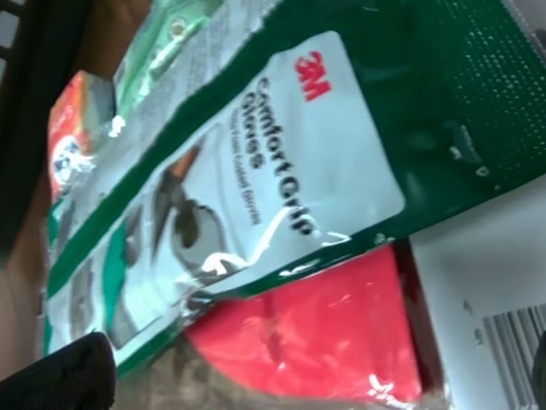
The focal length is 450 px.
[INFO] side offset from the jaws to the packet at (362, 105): right 1.2 cm
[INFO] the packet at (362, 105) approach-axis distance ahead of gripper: 4.5 cm
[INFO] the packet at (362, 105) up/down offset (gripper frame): up 4.7 cm
